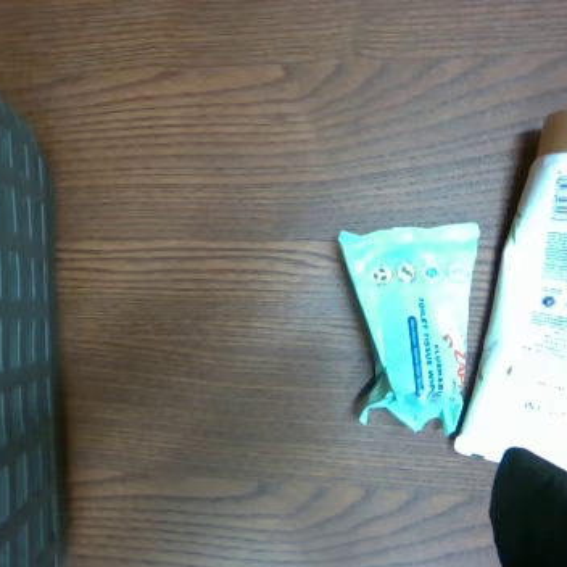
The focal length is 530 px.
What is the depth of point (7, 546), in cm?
26.7
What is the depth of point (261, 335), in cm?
35.6
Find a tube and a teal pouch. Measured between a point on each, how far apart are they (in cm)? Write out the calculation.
Tube: at (533, 411), depth ~ 30.6 cm
Teal pouch: at (408, 263), depth ~ 31.5 cm
Offset across the image ~ 11.3 cm
Depth offset = 31.5 - 30.6 = 0.9 cm
Distance = sqrt(offset across the image**2 + depth offset**2) = sqrt(11.3**2 + 0.9**2) = 11.3 cm
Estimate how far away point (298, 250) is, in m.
0.354
